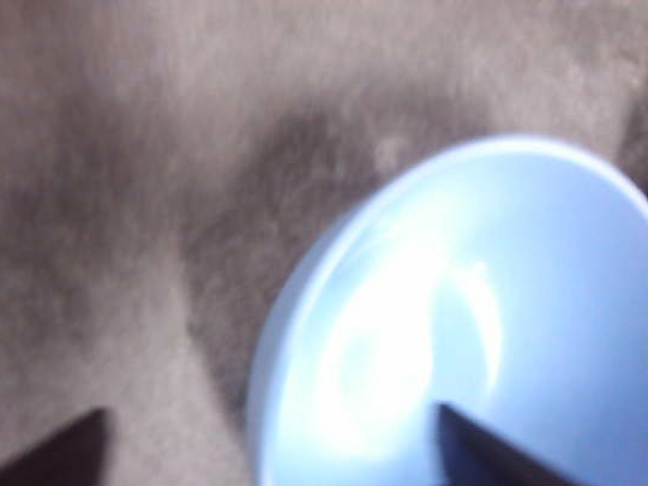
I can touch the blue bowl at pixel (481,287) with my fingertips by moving 66 mm right, 9 mm up and 60 mm forward.
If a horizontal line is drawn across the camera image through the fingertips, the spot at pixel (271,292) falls above it.
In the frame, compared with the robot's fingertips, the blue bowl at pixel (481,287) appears higher.
